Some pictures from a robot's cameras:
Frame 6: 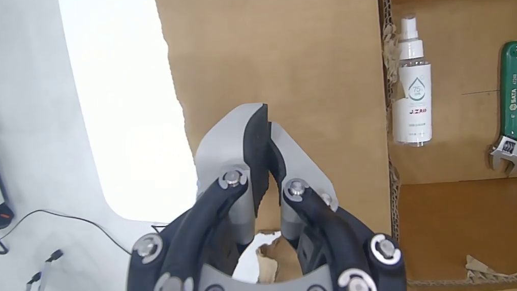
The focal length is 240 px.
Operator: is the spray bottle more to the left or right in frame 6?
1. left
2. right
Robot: 2.
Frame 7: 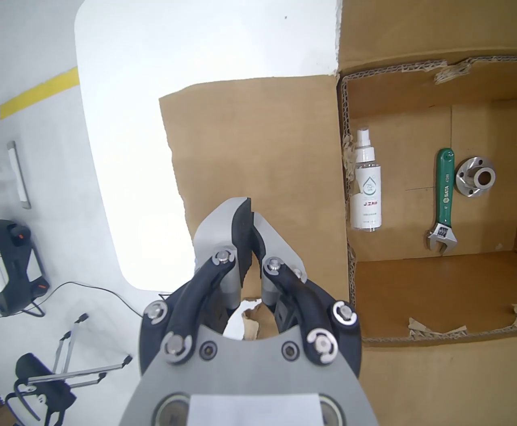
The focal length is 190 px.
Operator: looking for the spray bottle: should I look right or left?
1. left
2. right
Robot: 2.
